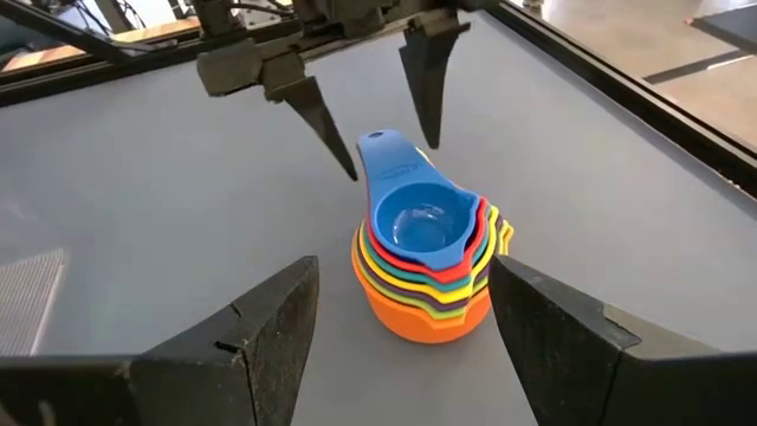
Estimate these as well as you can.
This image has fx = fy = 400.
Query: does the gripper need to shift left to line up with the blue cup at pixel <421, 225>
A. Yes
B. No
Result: B. No
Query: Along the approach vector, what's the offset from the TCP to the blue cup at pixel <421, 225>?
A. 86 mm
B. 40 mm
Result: A. 86 mm
